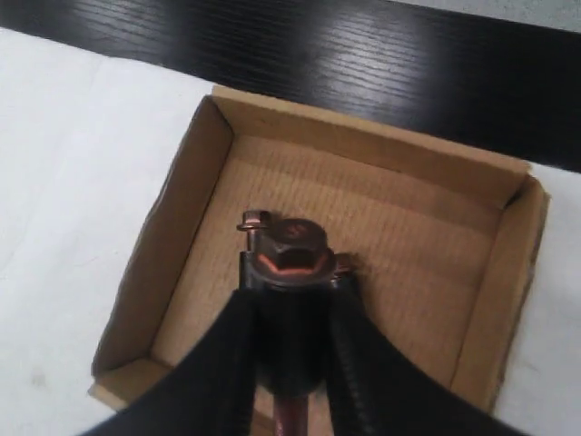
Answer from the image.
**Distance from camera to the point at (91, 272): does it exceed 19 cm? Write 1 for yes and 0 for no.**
1

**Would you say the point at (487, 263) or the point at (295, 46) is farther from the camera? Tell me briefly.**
The point at (295, 46), by depth.

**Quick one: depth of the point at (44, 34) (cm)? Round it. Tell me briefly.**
32 cm from the camera.

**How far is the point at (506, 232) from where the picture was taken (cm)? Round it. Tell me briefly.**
20 cm, roughly.

